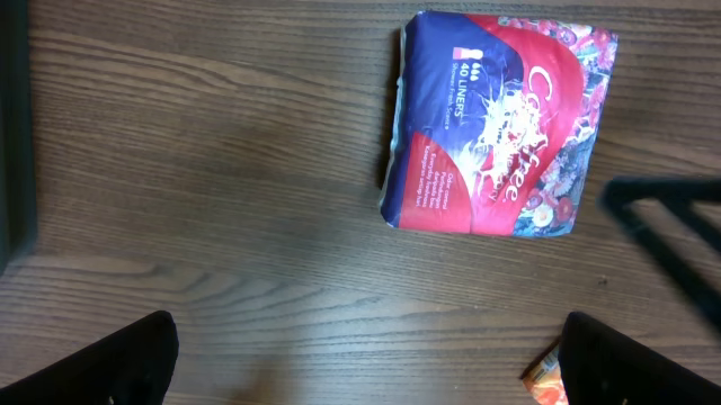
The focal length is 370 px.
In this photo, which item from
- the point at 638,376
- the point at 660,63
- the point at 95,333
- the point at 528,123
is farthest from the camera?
the point at 95,333

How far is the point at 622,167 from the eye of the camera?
0.941 feet

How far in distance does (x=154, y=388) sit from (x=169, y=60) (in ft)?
0.775

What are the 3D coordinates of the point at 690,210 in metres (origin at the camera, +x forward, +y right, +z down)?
(0.213, 0.194, 0.004)

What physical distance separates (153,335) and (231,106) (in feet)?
0.685

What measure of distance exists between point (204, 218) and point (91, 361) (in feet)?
0.743

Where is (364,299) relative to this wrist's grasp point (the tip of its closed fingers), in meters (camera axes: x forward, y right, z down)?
(0.212, 0.003, 0.047)

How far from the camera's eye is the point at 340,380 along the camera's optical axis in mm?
327

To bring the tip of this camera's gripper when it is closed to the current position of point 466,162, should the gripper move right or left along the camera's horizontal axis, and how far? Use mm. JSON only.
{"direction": "right", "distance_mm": 65}

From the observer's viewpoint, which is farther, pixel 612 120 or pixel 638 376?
pixel 612 120

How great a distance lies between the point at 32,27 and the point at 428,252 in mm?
324

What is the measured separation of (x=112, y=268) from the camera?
0.956 feet

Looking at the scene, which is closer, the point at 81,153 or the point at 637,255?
the point at 81,153

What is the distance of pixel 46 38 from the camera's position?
247mm

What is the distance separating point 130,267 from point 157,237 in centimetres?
3.5

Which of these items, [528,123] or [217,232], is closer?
[528,123]

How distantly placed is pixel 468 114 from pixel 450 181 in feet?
0.136

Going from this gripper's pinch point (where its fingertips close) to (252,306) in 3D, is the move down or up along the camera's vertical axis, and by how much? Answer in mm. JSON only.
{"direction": "down", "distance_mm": 53}

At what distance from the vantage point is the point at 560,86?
8.27 inches

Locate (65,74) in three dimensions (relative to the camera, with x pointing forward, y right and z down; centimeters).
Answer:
(25.3, -20.7, -9.0)

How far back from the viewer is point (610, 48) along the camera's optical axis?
209 mm

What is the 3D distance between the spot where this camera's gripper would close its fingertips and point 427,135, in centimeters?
14.9

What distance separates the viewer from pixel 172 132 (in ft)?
0.873

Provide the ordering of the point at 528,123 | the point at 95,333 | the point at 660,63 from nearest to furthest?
the point at 528,123, the point at 660,63, the point at 95,333

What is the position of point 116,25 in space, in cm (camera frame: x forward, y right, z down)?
(24.6, -16.7, -12.2)

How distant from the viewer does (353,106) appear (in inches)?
10.49

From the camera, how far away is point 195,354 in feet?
1.032
